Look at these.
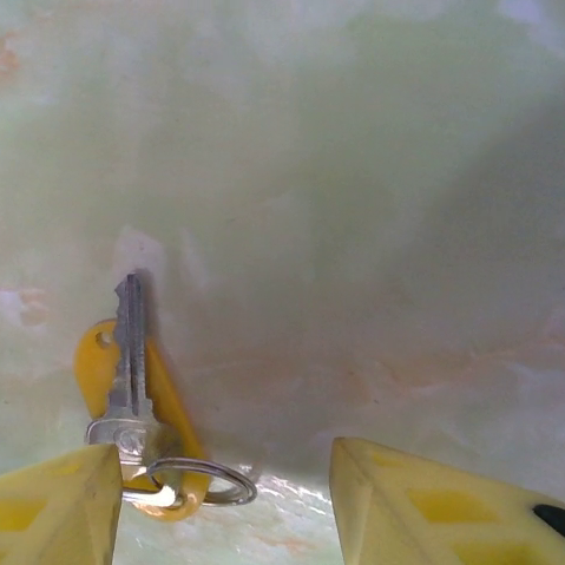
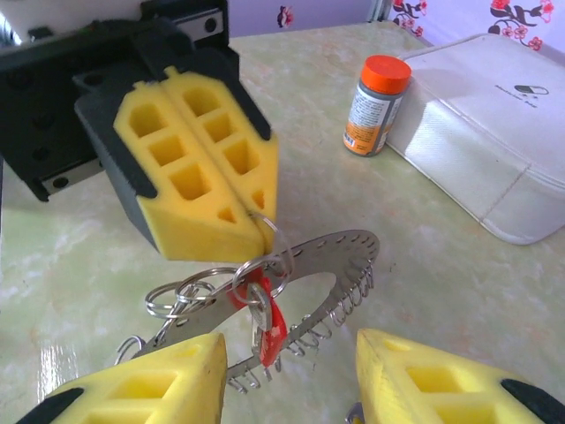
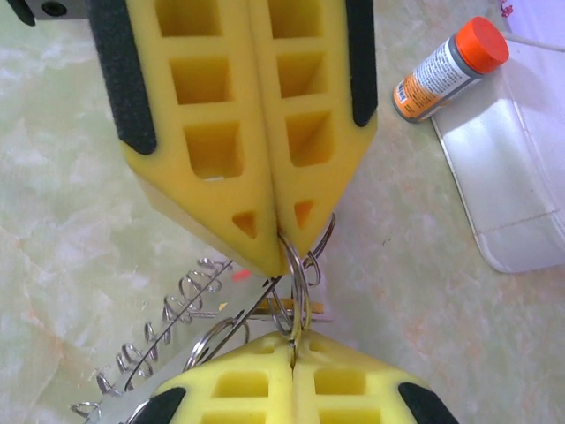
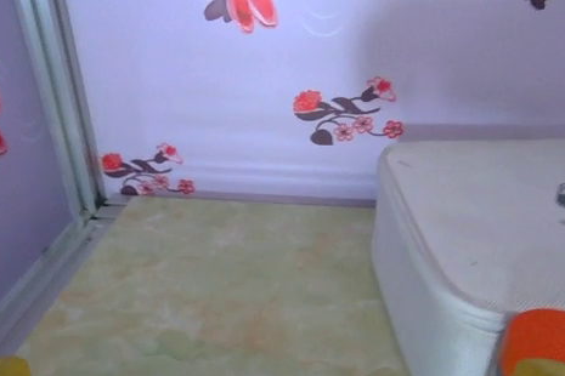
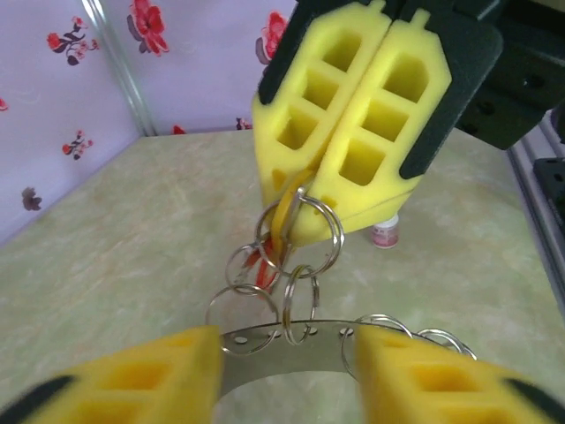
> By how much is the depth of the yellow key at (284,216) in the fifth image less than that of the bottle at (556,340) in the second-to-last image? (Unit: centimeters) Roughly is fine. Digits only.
11
